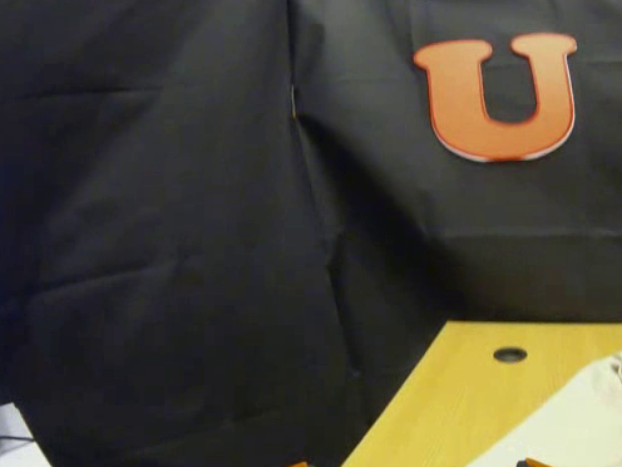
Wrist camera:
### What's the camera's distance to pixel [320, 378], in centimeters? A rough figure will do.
75 centimeters

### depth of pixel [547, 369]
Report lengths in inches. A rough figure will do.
16 inches

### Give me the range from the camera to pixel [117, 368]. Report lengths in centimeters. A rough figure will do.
58 centimeters

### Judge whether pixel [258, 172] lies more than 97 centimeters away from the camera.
nope

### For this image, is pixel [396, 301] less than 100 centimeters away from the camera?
yep

